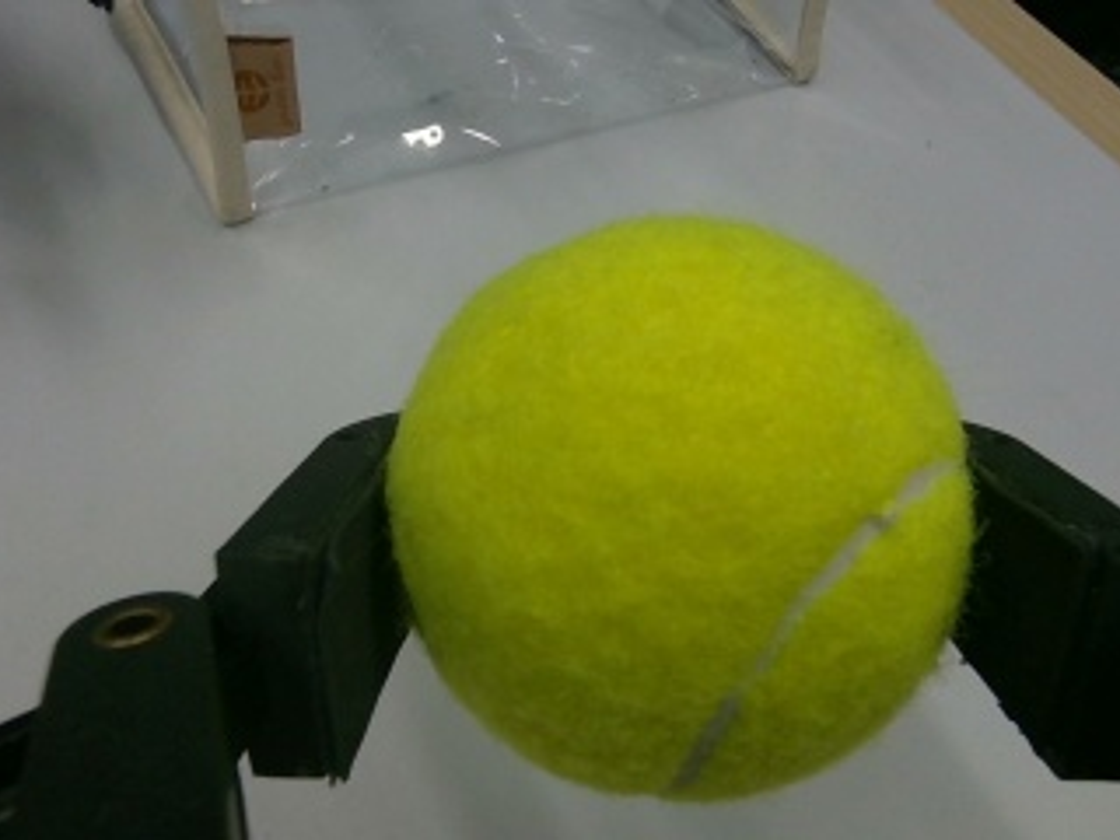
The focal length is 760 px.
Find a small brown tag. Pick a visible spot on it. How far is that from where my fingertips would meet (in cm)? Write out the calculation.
Where the fingertips would meet: at (660, 477), depth: about 11.2 cm
Small brown tag: at (264, 71), depth: about 21.0 cm
Ahead = object depth - fingertip depth = 21.0 - 11.2 = 9.8 cm
Right of the fingertips: about -10.2 cm
Down from the fingertips: about -10.6 cm
Straight-line distance = sqrt(ahead^2 + right^2 + down^2) = sqrt(9.8^2 + (-10.2)^2 + (-10.6)^2) = 17.7 cm
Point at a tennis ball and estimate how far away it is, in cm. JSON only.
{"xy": [680, 498], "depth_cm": 6.6}
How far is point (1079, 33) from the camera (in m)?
1.568
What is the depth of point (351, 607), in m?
0.075
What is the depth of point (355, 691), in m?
0.075
